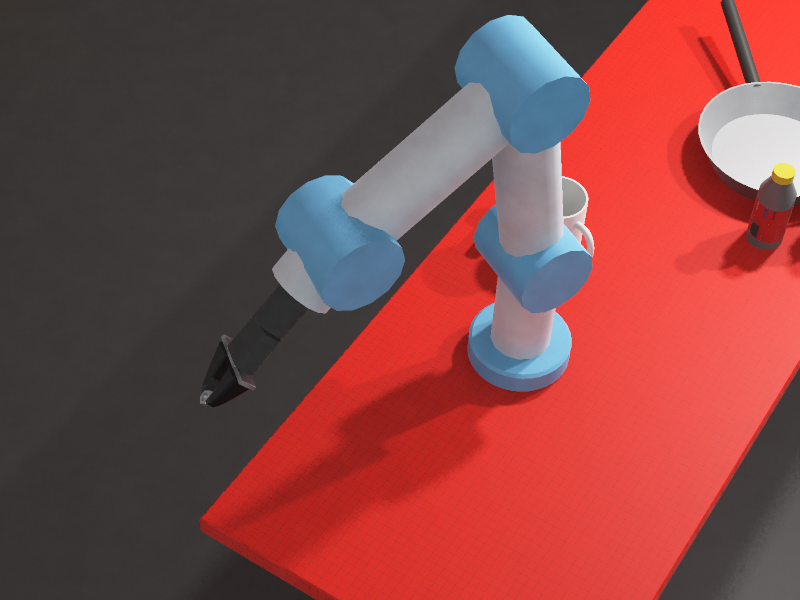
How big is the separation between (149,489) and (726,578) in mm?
1003

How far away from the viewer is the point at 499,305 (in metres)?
1.998

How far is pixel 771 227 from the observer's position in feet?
7.211

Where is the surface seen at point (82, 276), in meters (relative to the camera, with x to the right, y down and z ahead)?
(-0.616, -0.046, 3.089)

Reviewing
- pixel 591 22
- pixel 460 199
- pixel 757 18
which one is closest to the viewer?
pixel 757 18

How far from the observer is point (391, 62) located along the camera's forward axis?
11.563 ft

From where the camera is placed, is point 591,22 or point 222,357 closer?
point 222,357

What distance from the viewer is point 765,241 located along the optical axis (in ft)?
7.285

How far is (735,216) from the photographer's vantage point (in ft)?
7.460

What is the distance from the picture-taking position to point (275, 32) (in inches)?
140.81

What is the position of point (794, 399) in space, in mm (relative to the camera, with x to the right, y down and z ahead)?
(731, 184, 2954)

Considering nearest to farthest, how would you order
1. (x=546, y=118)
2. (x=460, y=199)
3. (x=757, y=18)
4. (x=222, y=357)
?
1. (x=546, y=118)
2. (x=222, y=357)
3. (x=757, y=18)
4. (x=460, y=199)

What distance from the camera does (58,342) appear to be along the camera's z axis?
298.2 centimetres

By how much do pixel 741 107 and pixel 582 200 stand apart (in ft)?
1.270

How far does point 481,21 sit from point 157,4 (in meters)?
0.738

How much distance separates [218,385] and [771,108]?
1.056 m

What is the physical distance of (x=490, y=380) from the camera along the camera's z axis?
205.5cm

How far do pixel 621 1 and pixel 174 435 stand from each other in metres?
1.553

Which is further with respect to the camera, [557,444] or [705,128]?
[705,128]

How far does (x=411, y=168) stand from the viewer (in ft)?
5.558

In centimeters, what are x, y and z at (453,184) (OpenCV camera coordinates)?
(5.7, -12.4, 170.9)

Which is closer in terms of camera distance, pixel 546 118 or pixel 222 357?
pixel 546 118

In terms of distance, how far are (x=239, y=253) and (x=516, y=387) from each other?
3.963 ft
